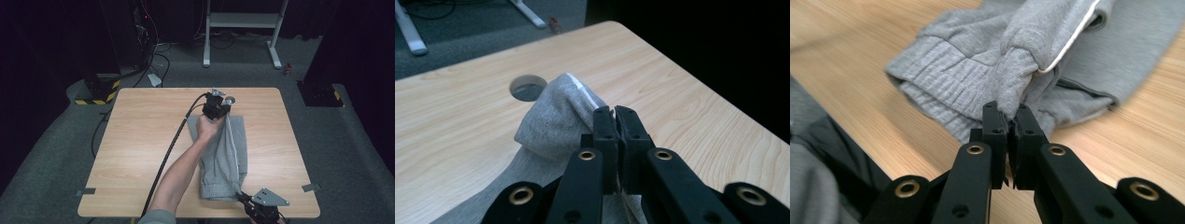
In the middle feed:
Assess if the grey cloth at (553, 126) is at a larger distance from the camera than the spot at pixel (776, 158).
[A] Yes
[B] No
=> B
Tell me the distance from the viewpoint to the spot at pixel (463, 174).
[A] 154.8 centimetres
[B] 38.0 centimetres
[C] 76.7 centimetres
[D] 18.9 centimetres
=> D
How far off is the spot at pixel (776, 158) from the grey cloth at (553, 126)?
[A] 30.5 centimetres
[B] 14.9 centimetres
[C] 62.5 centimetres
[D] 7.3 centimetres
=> A
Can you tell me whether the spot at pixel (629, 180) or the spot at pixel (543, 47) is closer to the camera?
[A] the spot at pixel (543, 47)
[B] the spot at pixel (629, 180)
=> B
